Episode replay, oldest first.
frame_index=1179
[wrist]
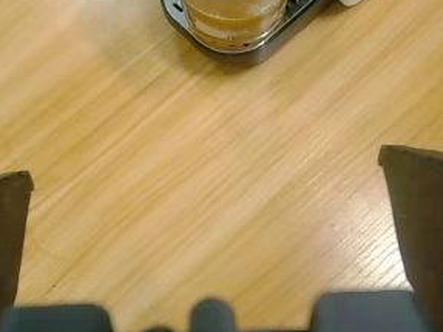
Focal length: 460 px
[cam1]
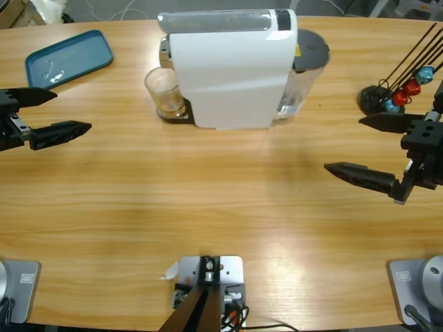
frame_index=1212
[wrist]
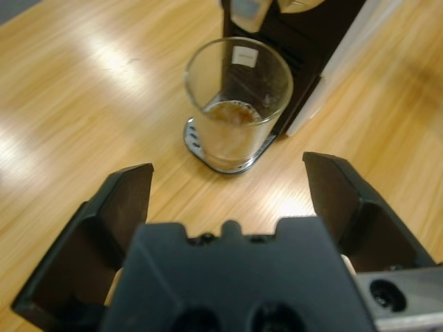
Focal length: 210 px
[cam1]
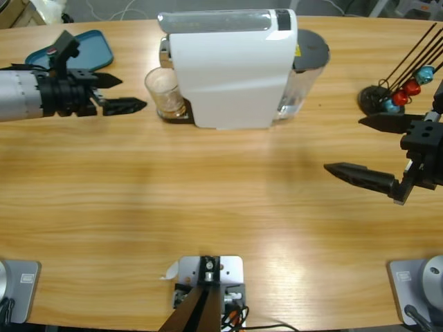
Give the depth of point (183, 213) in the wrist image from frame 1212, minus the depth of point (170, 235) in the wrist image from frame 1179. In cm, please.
-5.8 centimetres.
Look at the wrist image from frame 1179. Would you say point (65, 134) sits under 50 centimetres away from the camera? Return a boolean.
True
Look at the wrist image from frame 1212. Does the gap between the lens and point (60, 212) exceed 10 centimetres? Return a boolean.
True
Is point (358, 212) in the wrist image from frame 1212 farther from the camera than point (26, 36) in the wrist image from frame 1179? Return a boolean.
False
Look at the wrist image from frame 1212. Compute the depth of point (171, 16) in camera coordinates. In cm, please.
~29.9 centimetres.
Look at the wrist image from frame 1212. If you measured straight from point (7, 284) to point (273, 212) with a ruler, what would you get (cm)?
~26.5 centimetres.
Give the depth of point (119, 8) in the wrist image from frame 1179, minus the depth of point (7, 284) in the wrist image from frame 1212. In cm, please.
14.7 centimetres.
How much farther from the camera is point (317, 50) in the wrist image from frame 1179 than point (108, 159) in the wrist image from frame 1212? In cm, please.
8.7 centimetres.
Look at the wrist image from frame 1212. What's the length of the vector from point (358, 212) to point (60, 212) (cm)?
~25.2 centimetres.
